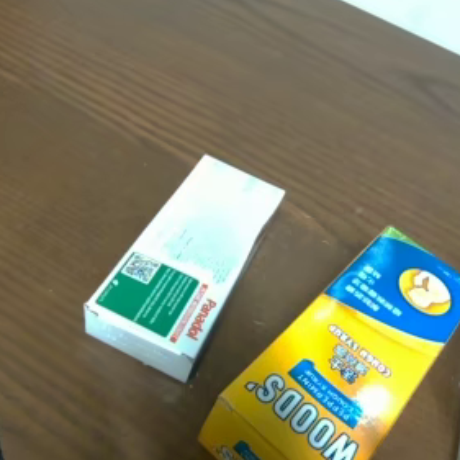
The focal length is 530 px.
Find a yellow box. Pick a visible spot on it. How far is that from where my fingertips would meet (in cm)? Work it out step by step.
Where the fingertips would meet: at (238, 449), depth ≈ 9.5 cm
Yellow box: at (306, 413), depth ≈ 19.8 cm
Ahead = object depth − fingertip depth = 19.8 − 9.5 = 10.3 cm
Right of the fingertips ≈ 2.4 cm
Down from the fingertips ≈ 2.3 cm
Total distance = √(ahead² + right² + down²) = √(10.3² + 2.4² + 2.3²) = 10.8 cm
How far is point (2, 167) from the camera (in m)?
0.290
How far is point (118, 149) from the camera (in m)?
0.322
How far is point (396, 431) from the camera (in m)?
0.251
